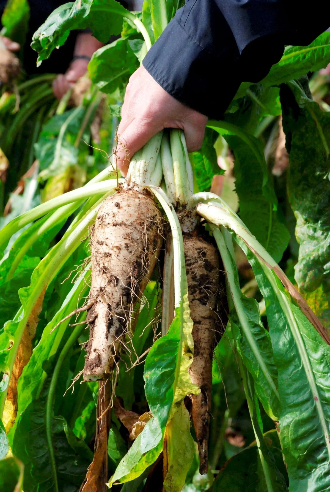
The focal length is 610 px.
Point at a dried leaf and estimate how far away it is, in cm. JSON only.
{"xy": [21, 363], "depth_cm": 72.4}
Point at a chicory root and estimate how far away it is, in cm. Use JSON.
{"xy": [119, 272], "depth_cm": 67.4}
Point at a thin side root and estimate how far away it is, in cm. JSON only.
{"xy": [74, 313], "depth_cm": 66.5}
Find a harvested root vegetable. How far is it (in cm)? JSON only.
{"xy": [203, 329], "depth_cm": 68.7}
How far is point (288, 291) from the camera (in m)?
0.648
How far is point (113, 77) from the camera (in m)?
0.887
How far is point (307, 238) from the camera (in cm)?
82.7
